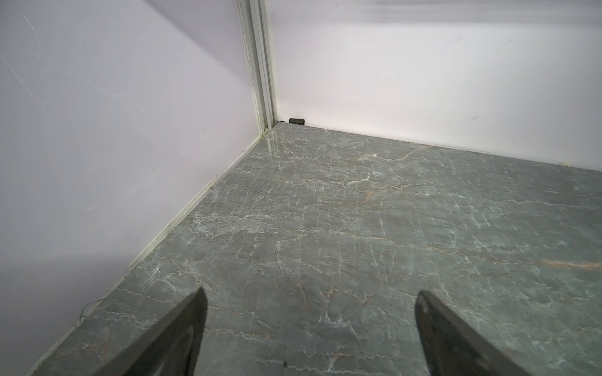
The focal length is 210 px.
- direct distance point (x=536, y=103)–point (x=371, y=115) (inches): 9.7
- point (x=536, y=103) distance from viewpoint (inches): 12.8
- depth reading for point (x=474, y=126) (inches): 14.6
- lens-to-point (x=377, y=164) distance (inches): 13.6
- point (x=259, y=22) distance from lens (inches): 15.1
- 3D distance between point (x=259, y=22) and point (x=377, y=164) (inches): 12.6
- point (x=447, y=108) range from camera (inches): 14.6
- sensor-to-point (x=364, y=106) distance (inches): 16.5
